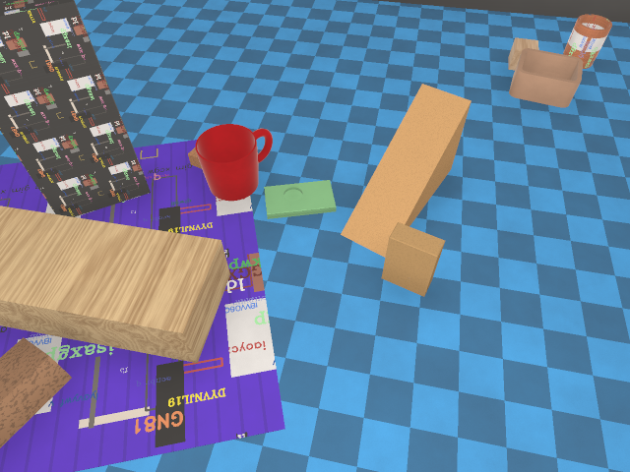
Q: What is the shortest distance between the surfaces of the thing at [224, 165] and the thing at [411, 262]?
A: 189 mm
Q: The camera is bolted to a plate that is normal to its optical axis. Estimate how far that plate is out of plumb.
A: 51°
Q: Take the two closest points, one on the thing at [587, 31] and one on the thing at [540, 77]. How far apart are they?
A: 45 mm
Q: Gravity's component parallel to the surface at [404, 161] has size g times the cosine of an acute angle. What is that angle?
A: 59°
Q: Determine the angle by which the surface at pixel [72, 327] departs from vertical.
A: 0°
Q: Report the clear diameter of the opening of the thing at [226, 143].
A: 67 mm
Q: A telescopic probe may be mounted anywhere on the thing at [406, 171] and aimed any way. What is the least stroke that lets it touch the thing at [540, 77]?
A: 199 mm
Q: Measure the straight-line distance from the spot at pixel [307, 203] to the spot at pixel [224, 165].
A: 107 mm
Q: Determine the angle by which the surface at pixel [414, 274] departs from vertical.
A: 0°
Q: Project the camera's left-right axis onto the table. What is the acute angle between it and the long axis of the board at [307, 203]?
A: 8°
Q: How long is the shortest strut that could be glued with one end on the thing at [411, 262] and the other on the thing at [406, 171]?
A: 8 mm
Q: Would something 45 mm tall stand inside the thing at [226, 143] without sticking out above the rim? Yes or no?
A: yes
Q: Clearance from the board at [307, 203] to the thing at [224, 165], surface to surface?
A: 11 mm
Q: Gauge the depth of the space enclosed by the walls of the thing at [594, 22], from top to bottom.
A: 63 mm
